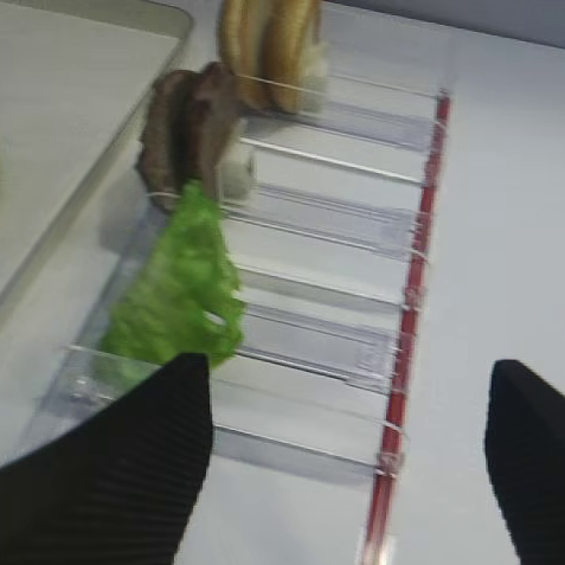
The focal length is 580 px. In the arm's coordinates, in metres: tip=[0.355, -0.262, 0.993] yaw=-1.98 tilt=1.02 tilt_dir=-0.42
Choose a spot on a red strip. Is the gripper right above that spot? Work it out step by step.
Red strip: at (384, 486)
Going straight down, the gripper lands at: (343, 563)
Gap right in the image ~ 0.021 m
Gap up in the image ~ 0.036 m
Image right, in the arm's axes = (cos(yaw), sin(yaw)) = (cos(-1.98), sin(-1.98)) = (-0.398, -0.917)
Image up, in the arm's axes = (-sin(yaw), cos(yaw)) = (0.917, -0.398)
Move = gap right * image right + gap up * image up = 0.021 * (-0.398, -0.917) + 0.036 * (0.917, -0.398) = (0.025, -0.034) m
Goal = tip + move = (0.355, -0.262) + (0.025, -0.034) = (0.380, -0.296) m
Distance to move = sqrt(0.025**2 + (-0.034)**2) = 0.042 m
Lined up (within 0.02 m)? 0.042 >= 0.02, so no
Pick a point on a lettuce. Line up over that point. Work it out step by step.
Lettuce: at (179, 308)
Going straight down, the gripper lands at: (343, 563)
Gap right in the image ~ -0.084 m
Gap up in the image ~ 0.103 m
Image right, in the arm's axes = (cos(yaw), sin(yaw)) = (cos(-1.98), sin(-1.98)) = (-0.398, -0.917)
Image up, in the arm's axes = (-sin(yaw), cos(yaw)) = (0.917, -0.398)
Move = gap right * image right + gap up * image up = -0.084 * (-0.398, -0.917) + 0.103 * (0.917, -0.398) = (0.128, 0.036) m
Goal = tip + move = (0.355, -0.262) + (0.128, 0.036) = (0.483, -0.226) m
Distance to move = sqrt(0.128**2 + 0.036**2) = 0.133 m
Already lined up (within 0.02 m)? 0.133 >= 0.02, so no
